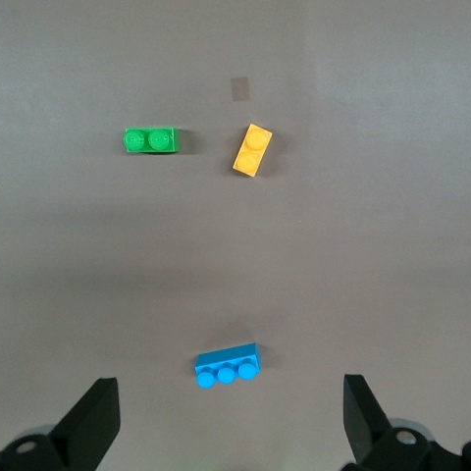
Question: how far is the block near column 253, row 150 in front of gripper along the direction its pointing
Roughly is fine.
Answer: 34cm in the pointing direction.

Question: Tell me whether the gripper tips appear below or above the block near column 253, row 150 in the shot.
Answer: The gripper tips appear below the block near column 253, row 150 in the shot.

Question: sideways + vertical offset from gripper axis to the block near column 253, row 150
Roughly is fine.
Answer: You'd move 1cm right and 15cm up.

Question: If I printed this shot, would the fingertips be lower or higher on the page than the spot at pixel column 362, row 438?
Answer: The fingertips are higher in the shot.

